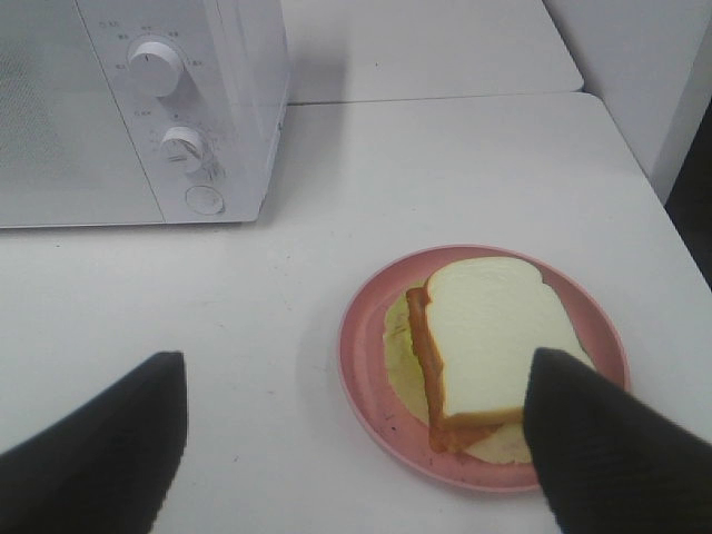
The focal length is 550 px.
the pink plate at column 389, row 439 distance along gripper axis	21 cm
the pink plate at column 389, row 439 side relative to gripper (left/right)	Right
the sandwich at column 490, row 340 left-right relation to gripper	Right
Wrist-cam up/down from the gripper's centerline toward the pink plate at column 389, row 439	Down
forward distance from the gripper tips along the gripper's axis to the sandwich at column 490, row 340	24 cm
